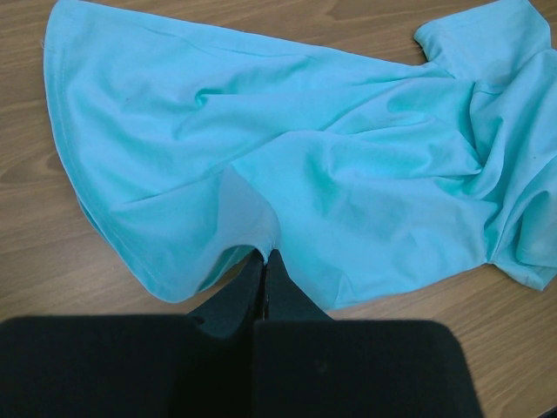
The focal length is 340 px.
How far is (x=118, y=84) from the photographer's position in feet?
0.96

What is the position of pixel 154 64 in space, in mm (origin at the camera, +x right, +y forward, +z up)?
(-113, 303, 133)

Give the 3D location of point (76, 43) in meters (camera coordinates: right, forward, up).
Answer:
(-0.175, 0.287, 0.144)

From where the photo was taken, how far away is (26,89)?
0.928 feet

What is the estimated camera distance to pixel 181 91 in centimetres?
30.1

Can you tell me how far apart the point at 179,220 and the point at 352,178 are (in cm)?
15.9

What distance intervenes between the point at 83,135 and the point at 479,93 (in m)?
0.38

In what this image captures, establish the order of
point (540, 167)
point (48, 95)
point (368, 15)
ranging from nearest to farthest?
point (48, 95) < point (540, 167) < point (368, 15)

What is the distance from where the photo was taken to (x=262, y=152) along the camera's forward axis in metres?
0.31

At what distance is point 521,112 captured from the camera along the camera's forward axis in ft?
1.10

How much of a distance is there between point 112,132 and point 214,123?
86mm

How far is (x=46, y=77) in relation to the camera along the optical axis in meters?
0.28

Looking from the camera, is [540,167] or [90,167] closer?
[90,167]

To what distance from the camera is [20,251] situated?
0.27 meters

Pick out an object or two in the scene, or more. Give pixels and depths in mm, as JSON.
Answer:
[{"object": "teal t-shirt", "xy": [331, 165], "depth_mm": 310}]

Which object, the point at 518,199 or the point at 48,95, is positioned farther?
the point at 518,199

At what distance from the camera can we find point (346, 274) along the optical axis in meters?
0.31

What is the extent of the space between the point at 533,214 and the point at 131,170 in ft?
1.24
